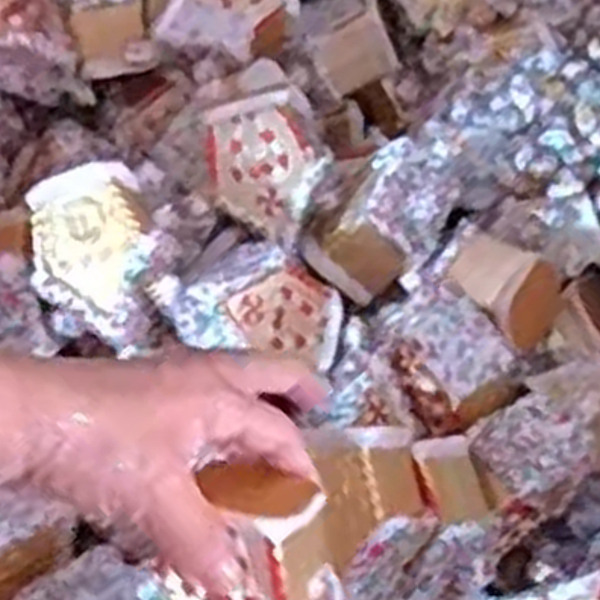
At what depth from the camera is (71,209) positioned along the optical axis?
56.6 cm

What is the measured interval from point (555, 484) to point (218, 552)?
22.3 centimetres

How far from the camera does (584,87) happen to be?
2.326ft

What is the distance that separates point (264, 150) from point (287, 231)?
0.145ft

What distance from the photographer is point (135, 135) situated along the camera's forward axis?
71.9cm

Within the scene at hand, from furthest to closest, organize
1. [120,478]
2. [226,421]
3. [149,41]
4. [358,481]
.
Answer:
[149,41] → [358,481] → [226,421] → [120,478]

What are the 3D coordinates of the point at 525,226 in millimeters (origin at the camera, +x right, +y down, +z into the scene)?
(133, -43, 695)

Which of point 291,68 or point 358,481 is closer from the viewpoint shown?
point 358,481

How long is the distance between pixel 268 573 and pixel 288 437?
5.3 centimetres

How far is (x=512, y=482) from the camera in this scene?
0.555m

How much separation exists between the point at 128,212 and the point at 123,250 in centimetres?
1.8

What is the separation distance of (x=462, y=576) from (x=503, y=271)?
182mm

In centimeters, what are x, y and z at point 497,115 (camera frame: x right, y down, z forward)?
(11.8, -10.9, 70.5)

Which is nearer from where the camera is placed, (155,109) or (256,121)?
(256,121)

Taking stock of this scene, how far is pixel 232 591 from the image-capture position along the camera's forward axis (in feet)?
1.366

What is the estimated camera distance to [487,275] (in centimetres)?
64.1

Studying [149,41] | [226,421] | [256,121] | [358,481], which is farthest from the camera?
[149,41]

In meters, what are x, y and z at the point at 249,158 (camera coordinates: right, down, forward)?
(-0.027, -0.074, 0.624)

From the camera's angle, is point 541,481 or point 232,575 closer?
point 232,575

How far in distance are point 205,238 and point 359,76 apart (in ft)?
0.554

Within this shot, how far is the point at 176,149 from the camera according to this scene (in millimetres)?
685

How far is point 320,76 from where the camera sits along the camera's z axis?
721mm

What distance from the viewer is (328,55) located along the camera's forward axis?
0.720m
